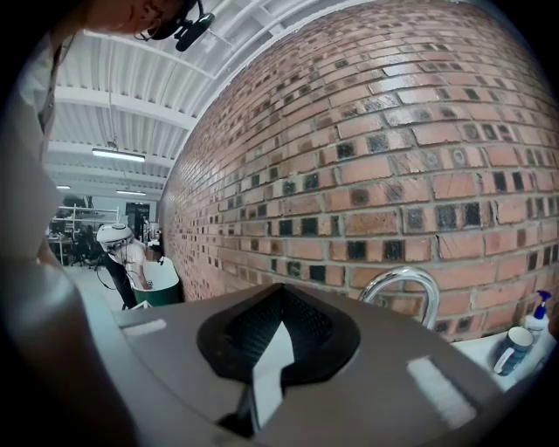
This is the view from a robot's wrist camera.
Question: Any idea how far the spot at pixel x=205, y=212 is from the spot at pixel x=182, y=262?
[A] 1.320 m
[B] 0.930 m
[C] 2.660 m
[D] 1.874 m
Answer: [B] 0.930 m

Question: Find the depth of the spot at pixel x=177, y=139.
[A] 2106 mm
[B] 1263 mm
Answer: [A] 2106 mm

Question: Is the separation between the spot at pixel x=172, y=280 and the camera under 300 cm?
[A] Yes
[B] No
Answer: [A] Yes

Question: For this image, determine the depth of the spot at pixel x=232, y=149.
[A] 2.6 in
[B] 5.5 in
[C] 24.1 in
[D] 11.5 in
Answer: [C] 24.1 in

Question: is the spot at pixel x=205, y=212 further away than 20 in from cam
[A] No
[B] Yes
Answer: [B] Yes

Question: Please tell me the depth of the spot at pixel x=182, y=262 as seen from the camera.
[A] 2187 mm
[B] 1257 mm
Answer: [B] 1257 mm

